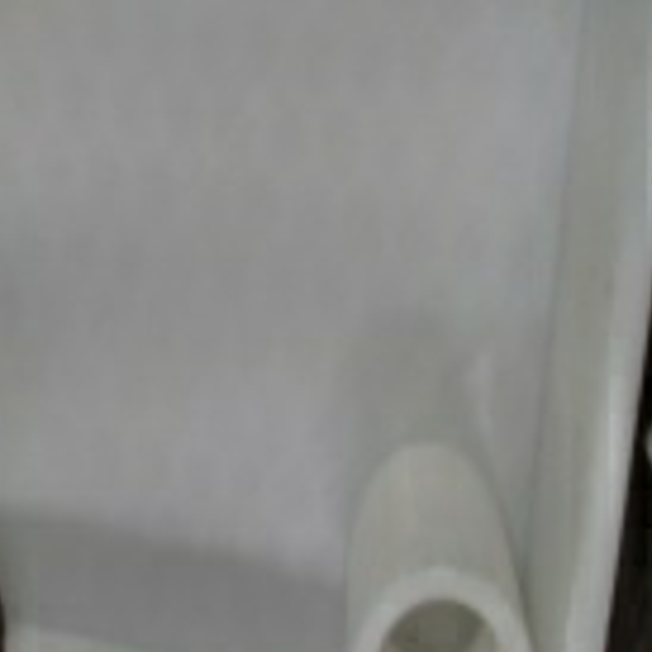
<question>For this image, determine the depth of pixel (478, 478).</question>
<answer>It's 15.4 centimetres away.</answer>
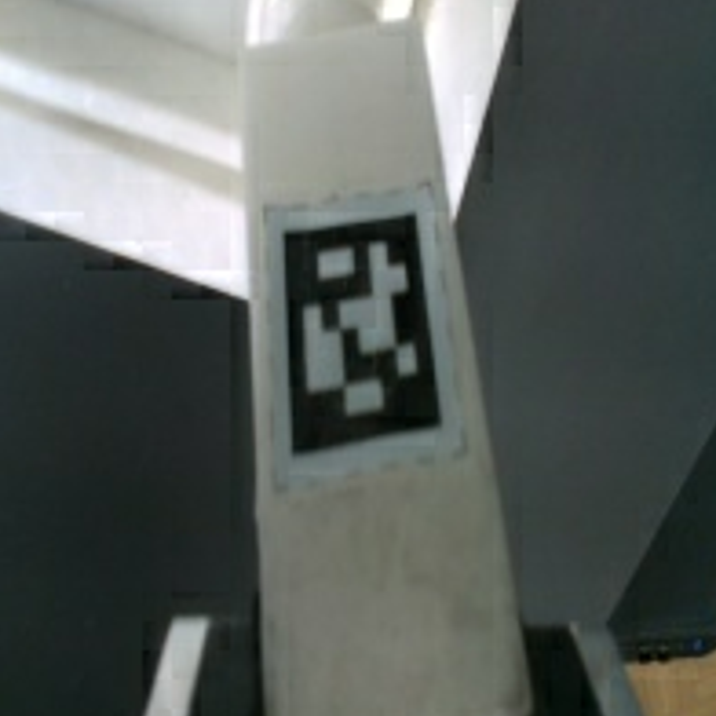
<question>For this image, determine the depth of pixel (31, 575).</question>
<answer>It's 26.2 centimetres away.</answer>
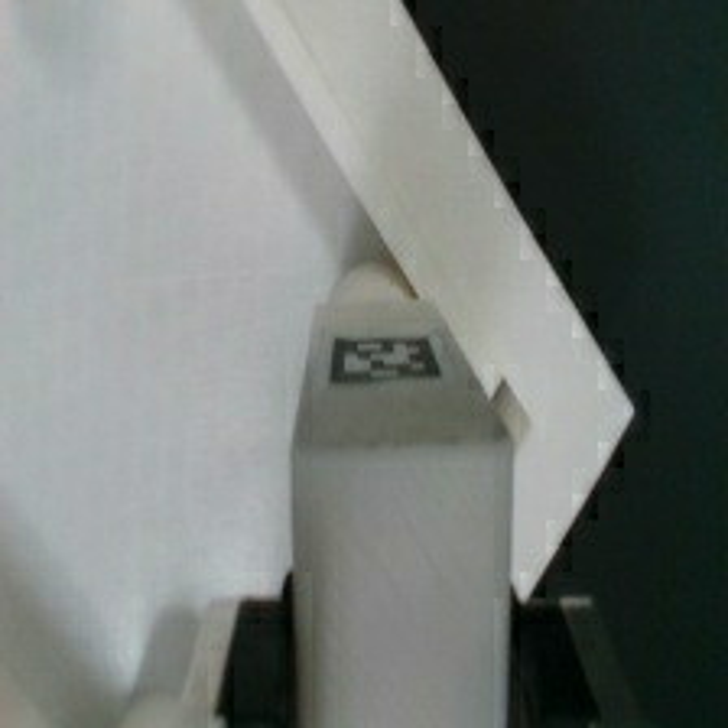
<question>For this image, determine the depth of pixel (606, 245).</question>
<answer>It's 16.0 centimetres away.</answer>
